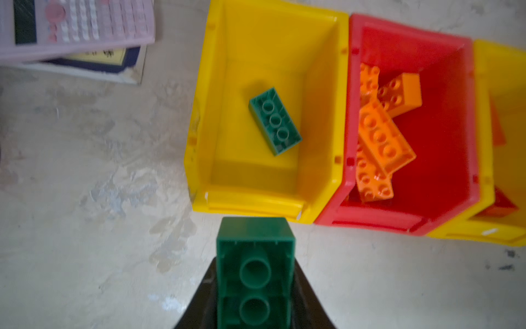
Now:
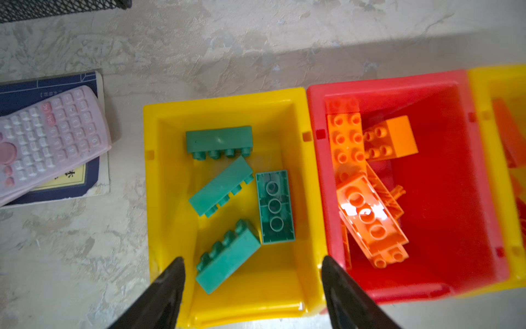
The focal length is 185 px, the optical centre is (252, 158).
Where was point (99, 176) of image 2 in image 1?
[136, 63]
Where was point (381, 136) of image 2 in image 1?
[395, 87]
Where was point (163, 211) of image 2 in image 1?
[211, 77]
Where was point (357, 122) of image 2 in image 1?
[376, 73]
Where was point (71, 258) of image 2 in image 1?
[88, 134]
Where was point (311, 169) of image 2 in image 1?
[342, 76]
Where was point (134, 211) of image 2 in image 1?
[159, 108]
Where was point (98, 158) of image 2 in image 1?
[139, 48]
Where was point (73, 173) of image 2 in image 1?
[112, 54]
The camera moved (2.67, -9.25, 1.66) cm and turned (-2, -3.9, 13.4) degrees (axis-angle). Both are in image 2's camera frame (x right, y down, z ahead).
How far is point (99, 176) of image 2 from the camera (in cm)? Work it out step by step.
Match in image 1: (136, 63)
Lens distortion: small, but non-square pixels can throw off triangulation
Depth by eye ≈ 19.3 cm
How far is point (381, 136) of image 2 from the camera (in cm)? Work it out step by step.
Match in image 1: (395, 87)
Lens distortion: small
Corrected for the turn = (395, 87) rotated by (2, 3.9, -13.4) degrees = (396, 40)
Parallax in y = 40 − 136 = -96 px
Pixels from centre = 40 − 158 = -118 px
Depth = (focal length × move down − pixels from centre × move ahead) ÷ parallax = (185 × (-9.25) − (-118) × 1.66) ÷ (-96) = (-1711.25 − (-195.88)) ÷ (-96) = -1515.37 ÷ (-96) = 15.8 cm
